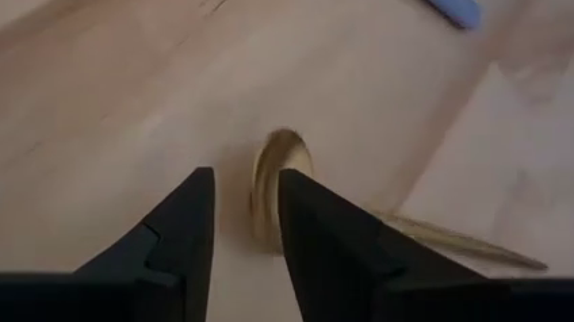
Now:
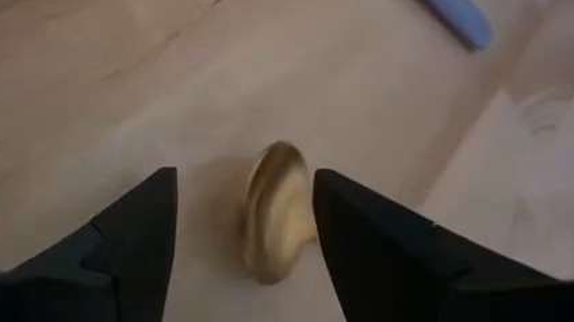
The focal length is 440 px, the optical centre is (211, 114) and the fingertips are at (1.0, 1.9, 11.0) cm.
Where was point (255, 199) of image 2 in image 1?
[262, 180]
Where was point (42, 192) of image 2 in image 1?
[82, 185]
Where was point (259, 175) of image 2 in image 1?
[263, 159]
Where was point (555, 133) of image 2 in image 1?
[551, 102]
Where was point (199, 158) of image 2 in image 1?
[212, 147]
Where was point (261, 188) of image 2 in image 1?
[267, 171]
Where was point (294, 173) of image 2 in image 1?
[297, 155]
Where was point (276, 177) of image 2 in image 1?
[280, 160]
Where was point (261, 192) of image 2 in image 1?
[267, 174]
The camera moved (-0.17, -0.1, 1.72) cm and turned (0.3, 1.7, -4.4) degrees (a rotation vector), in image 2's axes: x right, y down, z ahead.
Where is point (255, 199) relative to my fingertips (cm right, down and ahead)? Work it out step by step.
In image 1: (262, 180)
Lens distortion: small, but the point shifts too little to triangulate reliably
Estimated depth: about 11.5 cm
Right of the camera = (x - centre x) * depth / focal length = (255 - 211) * 11.5 / 440 = 1.1 cm
Down from the camera = (y - centre y) * depth / focal length = (199 - 114) * 11.5 / 440 = 2.2 cm
From the fingertips = (right, down, depth) - fingertips = (1.1, 2.2, 11.5) - (1.0, 1.9, 11.0) = (0.1, 0.3, 0.5) cm
Would closing now pinch that exact spot? yes
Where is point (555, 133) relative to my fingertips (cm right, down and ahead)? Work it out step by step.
In image 1: (551, 102)
Lens distortion: small
Without the rotation = (551, 102) rotated by (-0.3, -1.7, 4.4) degrees = (530, 130)
Shift in x = 530 - 555 = -25 px
Pixels from centre = 530 - 211 = 319 px
Depth = (focal length * move right - pixels from centre * move ahead) / shift = (440 * (-0.17) - 319 * 1.72) / (-25) = (-74.8 - 548.68) / (-25) = -623.48 / (-25) = 24.9 cm
Right of the camera: about 19.8 cm
Down from the camera: about 1.1 cm
From the fingertips = (right, down, depth) - fingertips = (19.8, 1.1, 24.9) - (1.0, 1.9, 11.0) = (18.8, -0.8, 13.9) cm
Would closing now pinch that exact spot? no
